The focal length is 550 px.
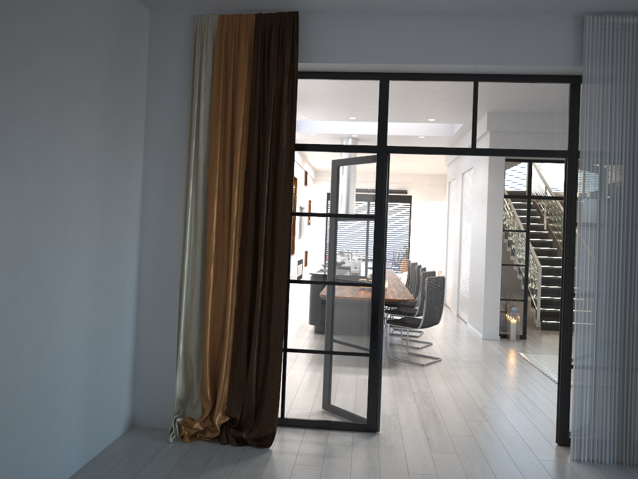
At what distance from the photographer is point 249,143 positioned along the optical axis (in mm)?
3961

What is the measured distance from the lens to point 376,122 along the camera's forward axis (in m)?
4.18

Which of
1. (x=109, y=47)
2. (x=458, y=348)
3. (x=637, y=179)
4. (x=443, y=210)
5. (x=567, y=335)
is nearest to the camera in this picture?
(x=109, y=47)

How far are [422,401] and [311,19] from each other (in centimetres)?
337

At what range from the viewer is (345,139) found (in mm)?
4195

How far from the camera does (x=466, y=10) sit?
3.87m

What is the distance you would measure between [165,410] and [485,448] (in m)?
2.32

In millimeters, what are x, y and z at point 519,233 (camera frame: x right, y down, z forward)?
(3028, 129, 8324)

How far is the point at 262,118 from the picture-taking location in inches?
156

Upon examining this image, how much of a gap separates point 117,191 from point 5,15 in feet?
4.57

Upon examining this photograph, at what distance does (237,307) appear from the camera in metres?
3.93

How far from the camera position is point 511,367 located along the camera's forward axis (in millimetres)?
6447

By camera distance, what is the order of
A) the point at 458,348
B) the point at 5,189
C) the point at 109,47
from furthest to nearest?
the point at 458,348, the point at 109,47, the point at 5,189

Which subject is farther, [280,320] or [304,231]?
[304,231]

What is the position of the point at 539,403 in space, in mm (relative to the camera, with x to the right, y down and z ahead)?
(2014, 1628, 5051)

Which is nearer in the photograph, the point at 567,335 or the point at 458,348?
the point at 567,335

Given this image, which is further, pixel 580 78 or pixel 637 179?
pixel 580 78

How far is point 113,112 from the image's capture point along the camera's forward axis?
3.60 m

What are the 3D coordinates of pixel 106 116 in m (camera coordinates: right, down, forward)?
(-1.35, -0.69, 3.50)

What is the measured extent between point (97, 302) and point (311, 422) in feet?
5.94

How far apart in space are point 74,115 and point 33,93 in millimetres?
390

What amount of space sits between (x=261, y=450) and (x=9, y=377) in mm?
1729

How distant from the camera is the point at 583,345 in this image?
3779 mm
